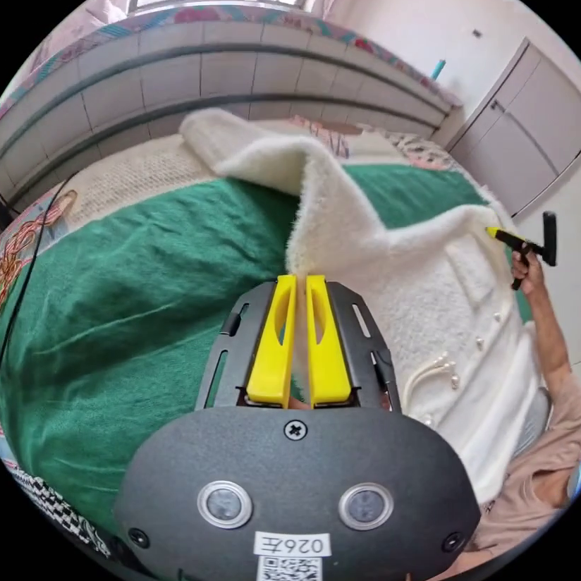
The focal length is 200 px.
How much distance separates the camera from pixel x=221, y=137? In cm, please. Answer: Approx. 32.4 cm.
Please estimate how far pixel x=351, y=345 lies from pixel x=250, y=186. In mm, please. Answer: Approx. 299 mm.
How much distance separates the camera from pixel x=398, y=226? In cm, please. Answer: Approx. 34.8 cm.
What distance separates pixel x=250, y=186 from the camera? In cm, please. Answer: Approx. 29.1 cm.
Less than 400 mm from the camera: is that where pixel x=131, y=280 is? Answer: Yes.
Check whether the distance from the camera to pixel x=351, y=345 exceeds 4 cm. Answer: Yes.
